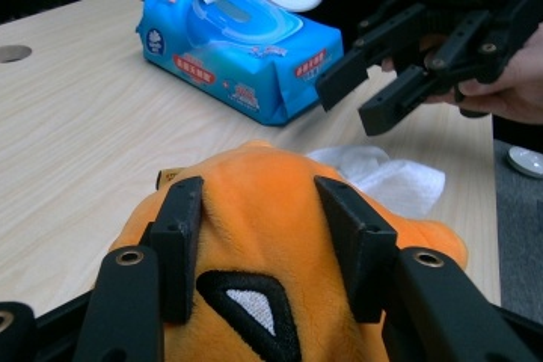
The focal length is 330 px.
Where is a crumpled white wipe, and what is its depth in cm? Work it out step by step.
Position in the image: (392, 177)
Edge pixels: (313, 152), (437, 199)
Apparent size = √((437 - 313)² + (199 - 152)²) = 133 px
Actual size ≈ 9.4 cm
Distance from the camera = focal length · actual size / apparent size = 330 · 9.4 / 133 = 23.3 cm
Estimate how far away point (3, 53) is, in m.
0.382
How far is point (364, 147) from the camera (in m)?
0.267
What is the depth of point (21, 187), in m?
0.240
